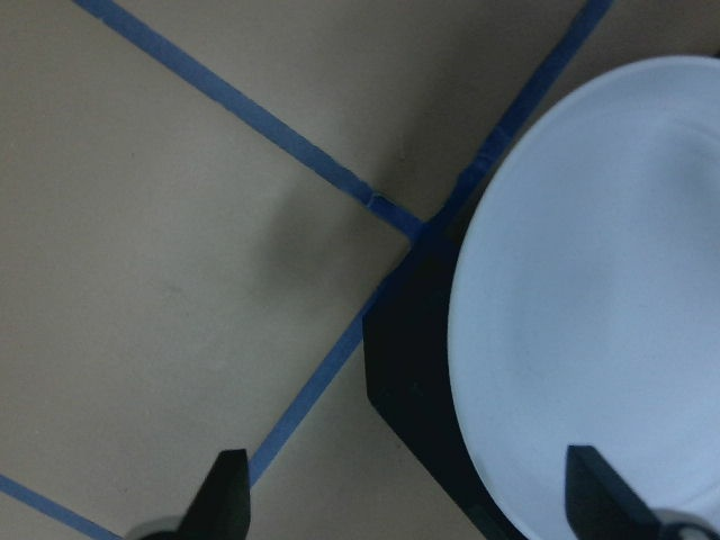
Question: how far away is the point at (641,411) from the camera in this shot
No need to be exact.
Answer: About 24cm

Question: how far away is the point at (115,476) from the camera in this shot
No need to be exact.
Answer: About 27cm

Question: how far away is the point at (297,353) from the camera in this shot
No need to be exact.
Answer: About 26cm

Question: how far away is the point at (43,432) from the camera in this shot
No need to be exact.
Answer: About 26cm

Question: how far away is the point at (46,298) from the camera in this shot
No need to be exact.
Answer: About 24cm

Question: how far away is the point at (182,201) from the camera in this shot
No need to be exact.
Answer: About 23cm

Question: please estimate depth for the point at (263,269)
No need to be exact.
Answer: About 24cm

Question: Give an estimate of the distance between the point at (641,411) and the point at (182,201). No need to be exact.
Answer: About 23cm

